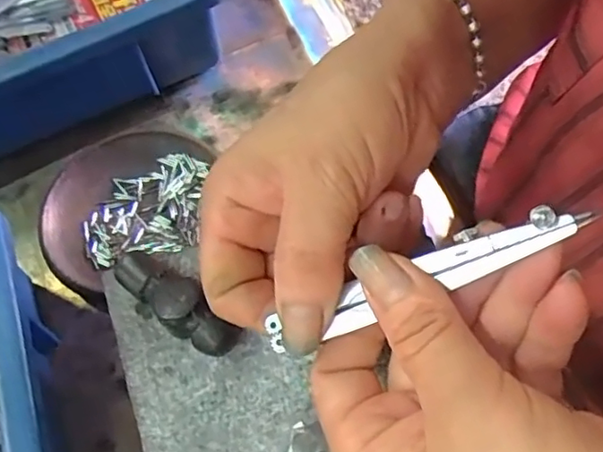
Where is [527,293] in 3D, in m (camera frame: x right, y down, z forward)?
(0.067, 0.020, 0.177)

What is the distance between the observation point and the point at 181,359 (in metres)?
0.263

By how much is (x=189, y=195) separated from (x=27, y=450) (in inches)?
6.71

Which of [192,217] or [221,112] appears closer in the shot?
[192,217]

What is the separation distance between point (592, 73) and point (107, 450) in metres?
0.275

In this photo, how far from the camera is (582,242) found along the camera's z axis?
0.783 ft

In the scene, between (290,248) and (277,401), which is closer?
(290,248)

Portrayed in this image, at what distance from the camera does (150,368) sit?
0.262m

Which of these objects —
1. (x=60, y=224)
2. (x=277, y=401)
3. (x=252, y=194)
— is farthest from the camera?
(x=60, y=224)

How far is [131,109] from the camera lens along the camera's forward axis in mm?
415

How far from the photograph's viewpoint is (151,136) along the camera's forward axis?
383 millimetres

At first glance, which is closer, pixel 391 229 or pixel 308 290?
pixel 308 290

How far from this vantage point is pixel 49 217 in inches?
14.00

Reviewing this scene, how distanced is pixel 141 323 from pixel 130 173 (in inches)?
5.42

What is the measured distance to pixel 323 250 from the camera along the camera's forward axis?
0.183 metres

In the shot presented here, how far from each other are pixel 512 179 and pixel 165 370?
0.591 ft

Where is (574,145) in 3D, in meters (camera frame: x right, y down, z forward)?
(0.103, -0.030, 0.223)

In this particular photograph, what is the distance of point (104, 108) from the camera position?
0.405 metres

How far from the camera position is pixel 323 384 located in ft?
0.629

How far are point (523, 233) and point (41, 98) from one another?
1.005 feet

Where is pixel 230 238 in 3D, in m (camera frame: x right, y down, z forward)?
(-0.025, 0.004, 0.209)

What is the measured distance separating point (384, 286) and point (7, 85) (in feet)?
0.894

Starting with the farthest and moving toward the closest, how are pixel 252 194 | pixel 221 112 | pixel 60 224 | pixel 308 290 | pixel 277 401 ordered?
1. pixel 221 112
2. pixel 60 224
3. pixel 277 401
4. pixel 252 194
5. pixel 308 290
